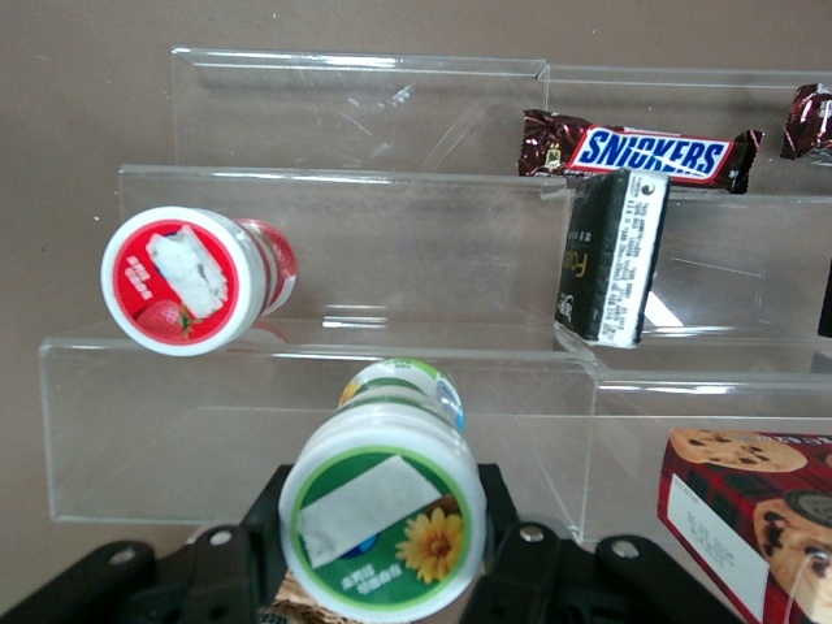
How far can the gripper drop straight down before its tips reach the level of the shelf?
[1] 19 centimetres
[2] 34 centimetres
[1]

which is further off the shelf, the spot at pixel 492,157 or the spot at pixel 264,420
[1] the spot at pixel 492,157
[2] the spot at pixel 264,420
[2]

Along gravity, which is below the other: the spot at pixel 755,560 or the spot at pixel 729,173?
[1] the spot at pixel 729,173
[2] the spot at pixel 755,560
[1]

